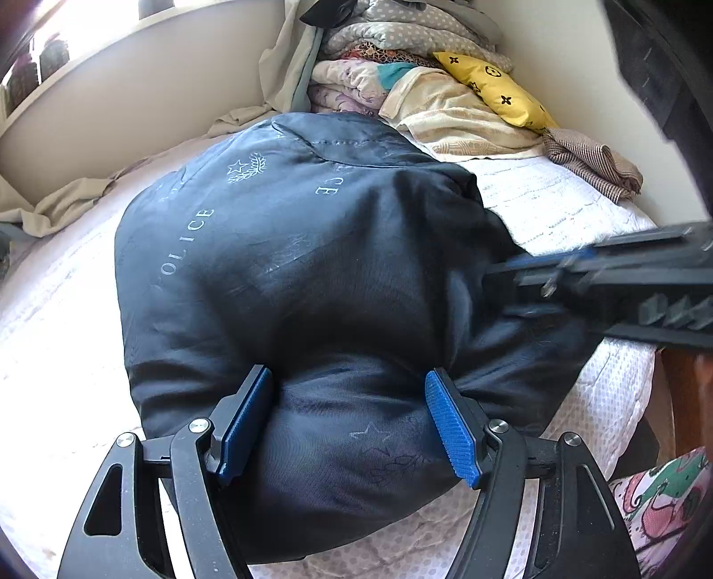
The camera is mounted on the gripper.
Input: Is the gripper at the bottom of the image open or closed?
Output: The gripper is open.
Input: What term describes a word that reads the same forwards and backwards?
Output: A palindrome.
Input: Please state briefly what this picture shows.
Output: The picture shows a dark garment bearing the word "POLICE" on a white quilted surface, with robotic grippers in view and folded fabrics piled behind it.
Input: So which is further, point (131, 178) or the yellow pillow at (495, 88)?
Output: Point (131, 178) is the more distant one.
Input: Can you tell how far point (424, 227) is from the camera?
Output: That's 12.5 centimeters.
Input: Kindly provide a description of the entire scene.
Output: A dark item of clothing is spread over a white quilted surface that resembles a bed, and black gripper parts with blue pads extend into view from the bottom and the right. Behind it, against a pale wall, is a stack of folded fabrics in various patterns, along with a yellow cushion-like item with black markings. Bright light enters at the upper left, and a colourful patterned fabric is partly visible at the lower right.
